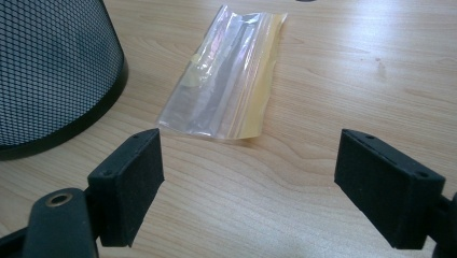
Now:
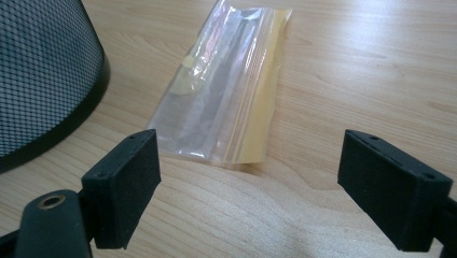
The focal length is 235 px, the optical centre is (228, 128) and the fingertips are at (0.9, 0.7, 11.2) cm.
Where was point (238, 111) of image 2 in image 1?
[239, 99]
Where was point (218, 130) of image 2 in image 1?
[222, 114]
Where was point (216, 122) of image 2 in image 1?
[220, 108]
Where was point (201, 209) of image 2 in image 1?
[208, 175]
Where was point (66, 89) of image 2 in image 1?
[93, 84]
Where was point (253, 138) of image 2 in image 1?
[252, 119]
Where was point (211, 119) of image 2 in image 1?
[216, 106]
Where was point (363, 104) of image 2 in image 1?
[347, 91]
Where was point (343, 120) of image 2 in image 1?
[329, 105]
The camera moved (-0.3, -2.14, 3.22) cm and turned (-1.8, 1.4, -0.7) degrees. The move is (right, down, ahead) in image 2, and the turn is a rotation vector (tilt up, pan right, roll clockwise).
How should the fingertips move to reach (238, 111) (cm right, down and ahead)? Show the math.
In image 1: (239, 99)
Lens distortion: small
Corrected for the turn = (239, 99) rotated by (1.8, -1.4, 0.7) degrees = (234, 92)
Shift in y = 92 - 111 = -19 px
Pixels from centre = 92 - 128 = -36 px
Depth = (focal length × move down - pixels from centre × move ahead) / shift = (235 × (-2.14) - (-36) × 3.22) / (-19) = (-502.9 - (-115.92)) / (-19) = -386.98 / (-19) = 20.4 cm
Right of the camera = (x - centre x) × depth / focal length = (238 - 228) × 20.4 / 235 = 0.9 cm
Down from the camera = (y - centre y) × depth / focal length = (111 - 128) × 20.4 / 235 = -1.5 cm
From the fingertips = (right, down, depth) - fingertips = (0.9, -1.5, 20.4) - (0.9, 0.7, 11.2) = (0.0, -2.2, 9.2) cm
Would closing now pinch that exact spot? no
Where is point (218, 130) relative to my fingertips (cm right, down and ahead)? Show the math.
In image 1: (222, 114)
Lens distortion: small
Corrected for the turn = (222, 114) rotated by (1.8, -1.4, 0.7) degrees = (216, 106)
Shift in y = 106 - 130 = -24 px
Pixels from centre = 106 - 128 = -22 px
Depth = (focal length × move down - pixels from centre × move ahead) / shift = (235 × (-2.14) - (-22) × 3.22) / (-24) = (-502.9 - (-70.84)) / (-24) = -432.06 / (-24) = 18.0 cm
Right of the camera = (x - centre x) × depth / focal length = (218 - 228) × 18.0 / 235 = -0.8 cm
Down from the camera = (y - centre y) × depth / focal length = (130 - 128) × 18.0 / 235 = 0.2 cm
From the fingertips = (right, down, depth) - fingertips = (-0.8, 0.2, 18.0) - (0.9, 0.7, 11.2) = (-1.7, -0.5, 6.8) cm
Would closing now pinch that exact spot? no
